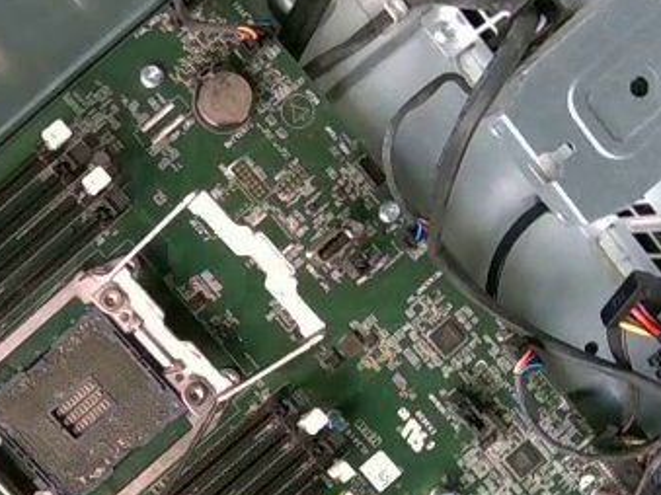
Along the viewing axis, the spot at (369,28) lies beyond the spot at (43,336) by 4.6cm.
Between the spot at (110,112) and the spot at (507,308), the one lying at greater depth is the spot at (507,308).
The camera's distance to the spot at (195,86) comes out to 28.4cm.
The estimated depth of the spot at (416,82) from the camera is 31.8cm.
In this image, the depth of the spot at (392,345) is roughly 29.9cm.
